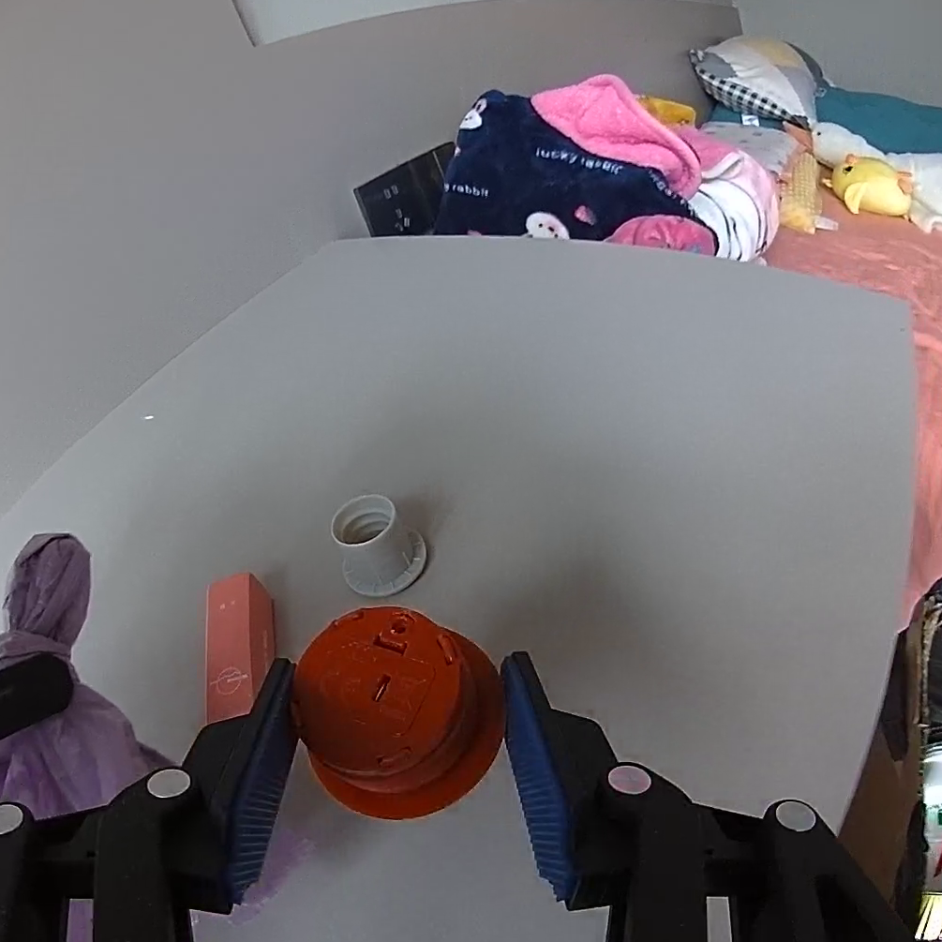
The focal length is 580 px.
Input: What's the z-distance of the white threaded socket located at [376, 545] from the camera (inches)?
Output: 7.6 inches
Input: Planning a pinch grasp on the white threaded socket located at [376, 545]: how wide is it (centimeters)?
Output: 3.8 centimeters
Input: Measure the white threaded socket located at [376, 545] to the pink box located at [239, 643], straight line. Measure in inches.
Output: 2.3 inches
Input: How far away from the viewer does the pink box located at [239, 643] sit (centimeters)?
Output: 19.2 centimeters
